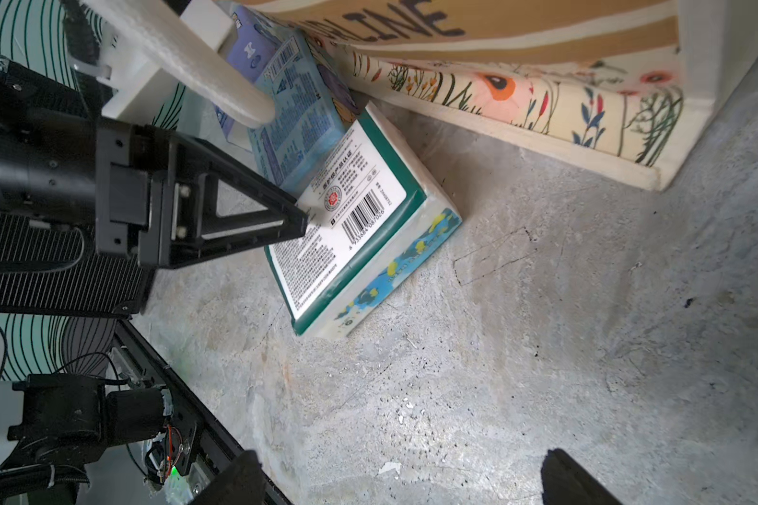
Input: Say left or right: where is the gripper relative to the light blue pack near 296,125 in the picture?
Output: Right
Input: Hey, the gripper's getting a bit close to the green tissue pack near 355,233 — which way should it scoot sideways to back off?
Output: Right
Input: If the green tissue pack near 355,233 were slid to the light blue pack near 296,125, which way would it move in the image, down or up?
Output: Up
